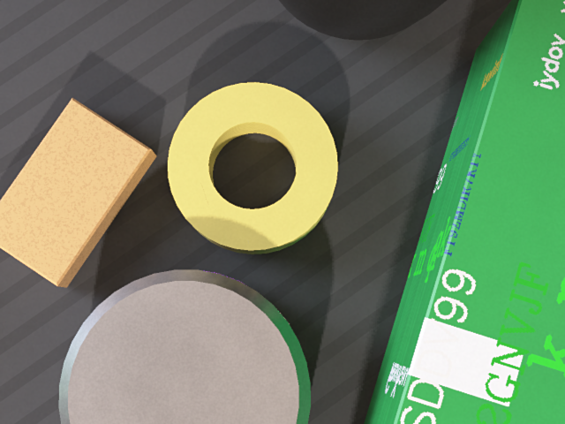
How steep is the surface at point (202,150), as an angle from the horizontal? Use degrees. roughly 0°
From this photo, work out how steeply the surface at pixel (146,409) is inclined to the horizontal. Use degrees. roughly 0°
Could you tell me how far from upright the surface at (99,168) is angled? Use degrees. roughly 90°
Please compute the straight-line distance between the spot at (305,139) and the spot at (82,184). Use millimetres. roughly 83mm
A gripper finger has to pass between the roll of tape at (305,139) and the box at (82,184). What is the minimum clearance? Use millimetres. roughly 7mm
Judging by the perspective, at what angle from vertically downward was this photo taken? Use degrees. roughly 7°
